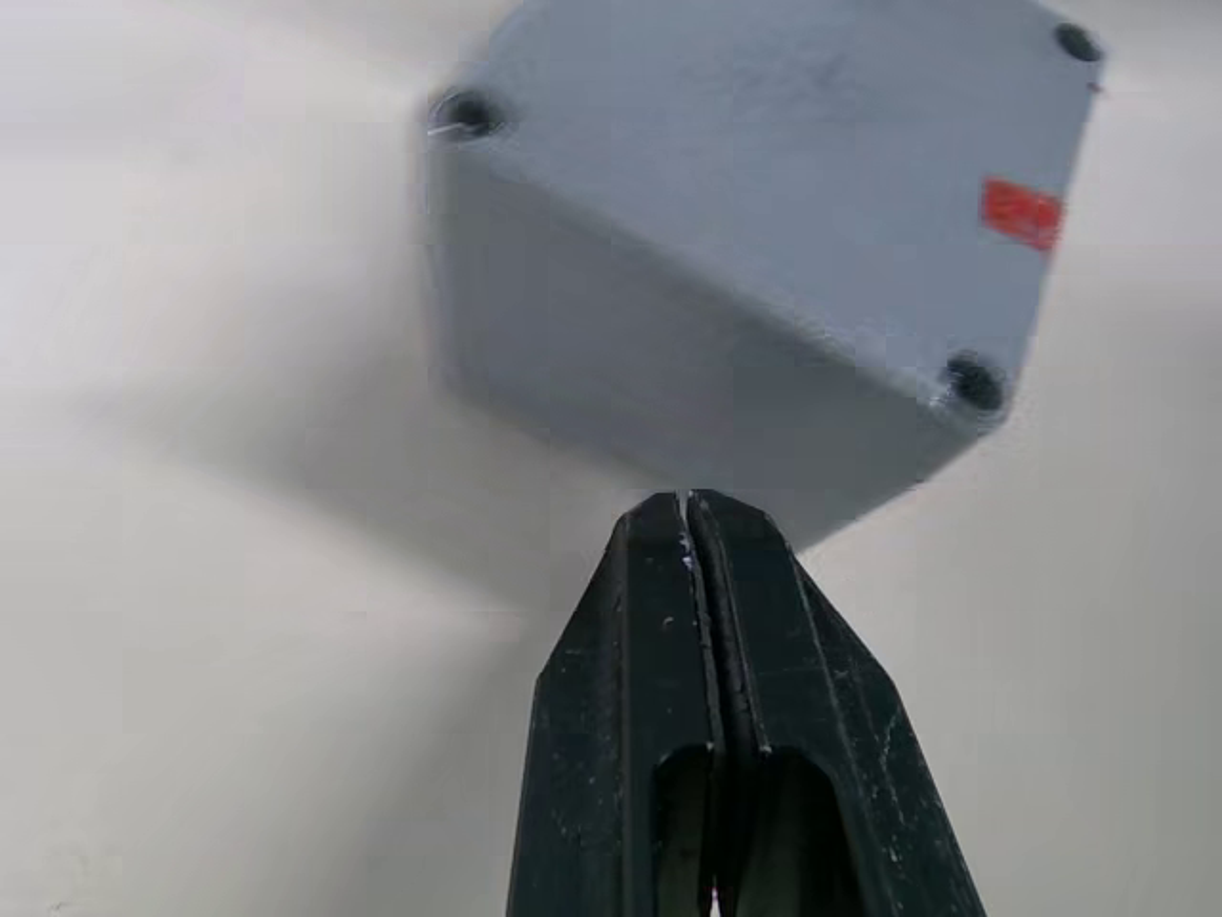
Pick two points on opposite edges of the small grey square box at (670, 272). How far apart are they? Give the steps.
Physical span: about 7.8 cm
Endpoints: (436, 272), (1045, 272)
Span in the image = 1045 - 436 = 609 px
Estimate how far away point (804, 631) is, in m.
0.065
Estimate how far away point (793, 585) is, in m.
0.070
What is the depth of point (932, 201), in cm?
9.6
